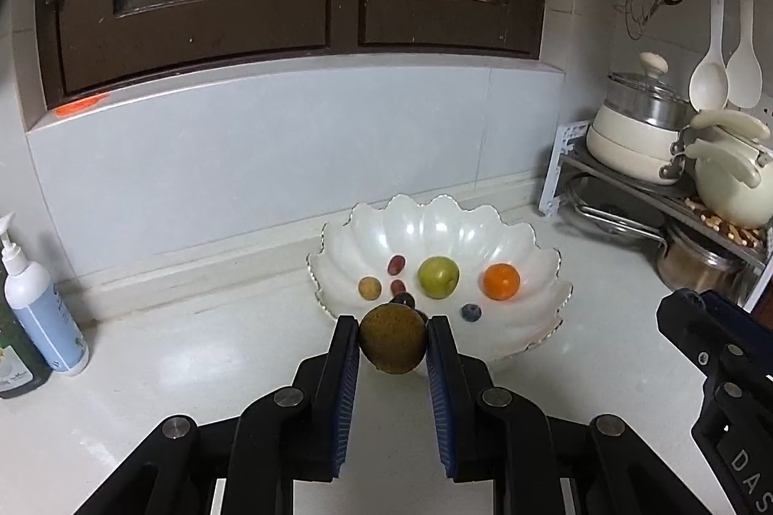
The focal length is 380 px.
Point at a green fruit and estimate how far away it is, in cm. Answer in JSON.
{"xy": [437, 277], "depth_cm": 40.8}
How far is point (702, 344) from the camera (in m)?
0.10
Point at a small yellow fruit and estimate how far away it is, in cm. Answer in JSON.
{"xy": [369, 288], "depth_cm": 41.4}
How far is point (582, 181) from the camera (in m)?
0.64
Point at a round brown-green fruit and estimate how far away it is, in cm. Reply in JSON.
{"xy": [392, 339], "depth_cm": 11.0}
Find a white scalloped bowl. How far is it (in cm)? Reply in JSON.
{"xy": [518, 243], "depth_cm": 45.6}
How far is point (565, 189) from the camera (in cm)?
60.2
